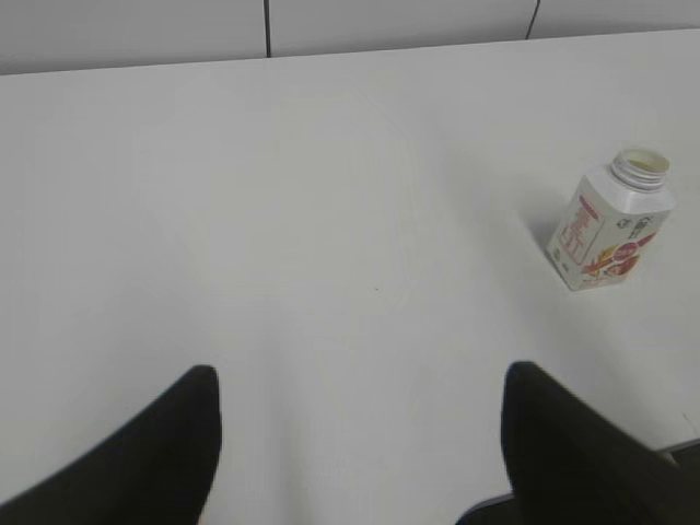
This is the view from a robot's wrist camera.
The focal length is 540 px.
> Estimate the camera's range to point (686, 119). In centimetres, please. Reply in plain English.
I'd say 63.6 cm.
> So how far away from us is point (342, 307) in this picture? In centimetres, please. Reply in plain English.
Looks like 42.4 cm.
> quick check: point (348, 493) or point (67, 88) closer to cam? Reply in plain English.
It looks like point (348, 493) is nearer.
